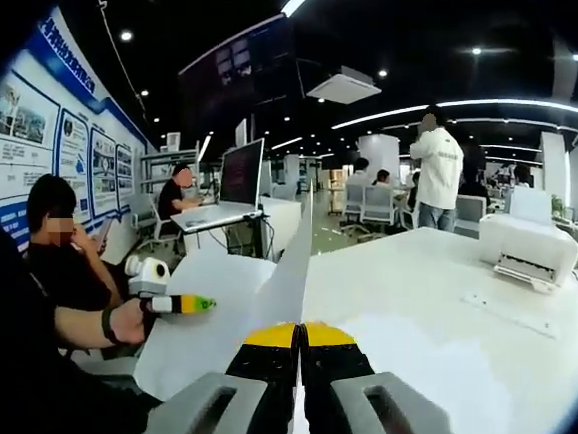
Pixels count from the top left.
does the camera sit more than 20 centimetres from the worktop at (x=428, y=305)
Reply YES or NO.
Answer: YES
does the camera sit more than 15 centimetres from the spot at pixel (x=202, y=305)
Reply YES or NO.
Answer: YES
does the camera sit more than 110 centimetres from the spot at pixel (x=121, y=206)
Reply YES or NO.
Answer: YES
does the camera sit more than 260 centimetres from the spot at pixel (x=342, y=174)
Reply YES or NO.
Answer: YES
